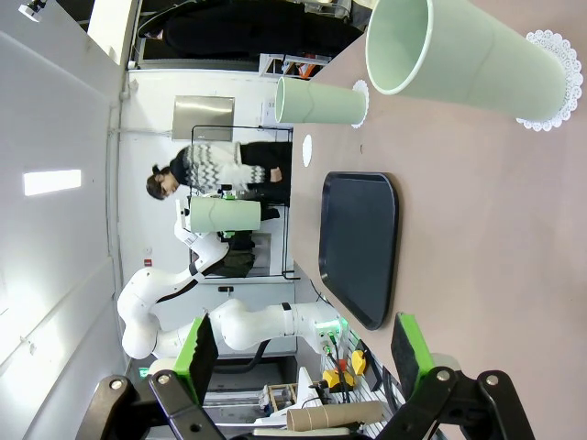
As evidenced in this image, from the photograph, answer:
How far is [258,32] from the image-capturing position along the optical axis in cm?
197.3

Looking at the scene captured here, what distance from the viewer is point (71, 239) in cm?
264.7

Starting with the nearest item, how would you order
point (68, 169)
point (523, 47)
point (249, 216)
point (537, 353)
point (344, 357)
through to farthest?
point (523, 47)
point (537, 353)
point (249, 216)
point (344, 357)
point (68, 169)

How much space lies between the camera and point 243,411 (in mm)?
3531

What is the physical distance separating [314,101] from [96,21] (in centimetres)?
401.6

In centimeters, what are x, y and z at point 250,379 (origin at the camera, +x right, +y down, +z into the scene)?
(-77.9, 255.7, 531.3)

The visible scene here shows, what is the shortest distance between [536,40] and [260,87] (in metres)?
4.357

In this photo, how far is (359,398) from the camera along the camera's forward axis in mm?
915

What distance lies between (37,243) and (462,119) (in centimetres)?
273.8

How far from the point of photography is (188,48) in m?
2.053

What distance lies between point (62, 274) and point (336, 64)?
289.7 cm

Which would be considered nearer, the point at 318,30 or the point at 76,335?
the point at 318,30

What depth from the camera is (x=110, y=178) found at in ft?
11.872

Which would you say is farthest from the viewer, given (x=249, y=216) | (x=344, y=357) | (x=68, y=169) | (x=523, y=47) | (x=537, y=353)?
(x=68, y=169)

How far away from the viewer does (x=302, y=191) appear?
3.380 feet

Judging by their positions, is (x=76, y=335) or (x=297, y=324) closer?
(x=297, y=324)

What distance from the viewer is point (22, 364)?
5.286 ft

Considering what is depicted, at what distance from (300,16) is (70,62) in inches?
76.66

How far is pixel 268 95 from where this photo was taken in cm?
419.1

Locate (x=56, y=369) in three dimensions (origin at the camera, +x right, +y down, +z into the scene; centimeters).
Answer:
(-204.2, 118.7, 212.9)

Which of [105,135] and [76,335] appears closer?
[76,335]

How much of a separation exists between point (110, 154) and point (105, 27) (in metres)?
1.599

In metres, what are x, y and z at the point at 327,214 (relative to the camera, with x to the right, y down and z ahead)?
(0.076, -0.040, 0.789)
